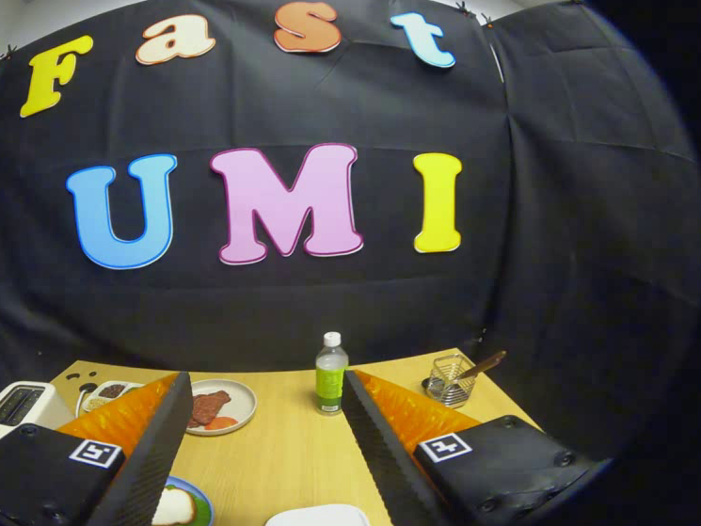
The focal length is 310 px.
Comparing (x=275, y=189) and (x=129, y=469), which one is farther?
(x=275, y=189)

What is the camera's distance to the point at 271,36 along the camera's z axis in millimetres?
634

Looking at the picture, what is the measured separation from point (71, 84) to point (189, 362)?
106.2 centimetres

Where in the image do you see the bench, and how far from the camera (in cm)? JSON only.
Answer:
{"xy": [289, 467], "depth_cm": 40.9}

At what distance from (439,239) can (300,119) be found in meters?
0.526

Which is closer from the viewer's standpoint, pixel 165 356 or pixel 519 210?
pixel 165 356

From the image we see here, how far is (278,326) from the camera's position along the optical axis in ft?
2.527

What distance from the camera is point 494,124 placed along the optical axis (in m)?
0.871

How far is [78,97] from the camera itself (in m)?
0.498

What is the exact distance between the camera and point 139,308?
674 millimetres

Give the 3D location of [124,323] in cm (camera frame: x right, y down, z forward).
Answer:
(-60.9, 20.4, 67.1)

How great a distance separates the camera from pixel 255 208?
69.6cm

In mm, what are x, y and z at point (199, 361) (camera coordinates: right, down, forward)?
(-400, 323, 741)

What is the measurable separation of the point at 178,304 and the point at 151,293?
0.080 m

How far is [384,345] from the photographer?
2.835 ft

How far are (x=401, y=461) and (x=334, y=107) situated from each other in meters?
0.829

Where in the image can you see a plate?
[197,523]

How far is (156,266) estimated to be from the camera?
26.18 inches

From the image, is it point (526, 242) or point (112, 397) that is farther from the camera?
point (526, 242)
